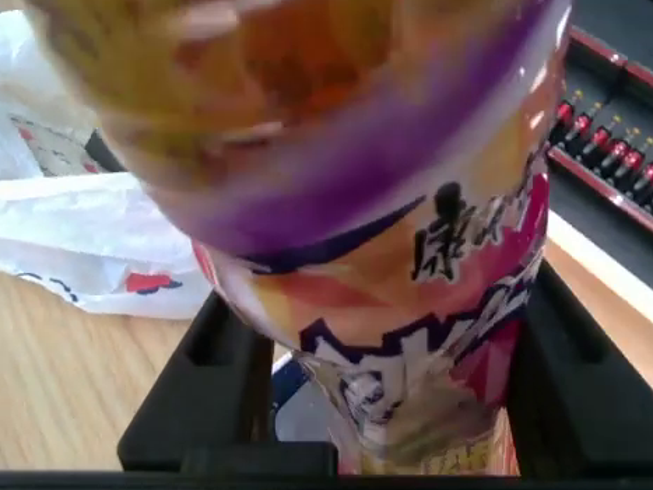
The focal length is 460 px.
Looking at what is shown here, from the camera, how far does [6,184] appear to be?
0.207 metres

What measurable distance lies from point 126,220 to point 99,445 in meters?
0.103

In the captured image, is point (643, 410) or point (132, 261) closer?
point (643, 410)

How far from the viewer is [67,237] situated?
0.220 metres

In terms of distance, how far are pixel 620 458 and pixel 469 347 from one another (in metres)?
0.025

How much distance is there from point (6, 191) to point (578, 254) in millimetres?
376

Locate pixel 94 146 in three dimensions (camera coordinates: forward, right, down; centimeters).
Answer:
(35.9, -17.8, -7.6)

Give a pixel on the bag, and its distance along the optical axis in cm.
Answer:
(25, 202), 21.0 cm

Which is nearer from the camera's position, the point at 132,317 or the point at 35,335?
the point at 35,335

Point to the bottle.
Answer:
(364,202)

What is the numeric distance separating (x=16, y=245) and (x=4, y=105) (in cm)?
17.2

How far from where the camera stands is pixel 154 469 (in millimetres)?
64

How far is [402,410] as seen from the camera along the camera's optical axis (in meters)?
0.080

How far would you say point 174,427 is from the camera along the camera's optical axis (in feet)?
0.224

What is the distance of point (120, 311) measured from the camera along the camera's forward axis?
24.2 cm

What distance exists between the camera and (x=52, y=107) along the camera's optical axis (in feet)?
1.215

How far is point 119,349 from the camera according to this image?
0.233 meters

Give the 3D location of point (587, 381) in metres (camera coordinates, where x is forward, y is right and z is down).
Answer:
(0.072, 0.042, 0.022)
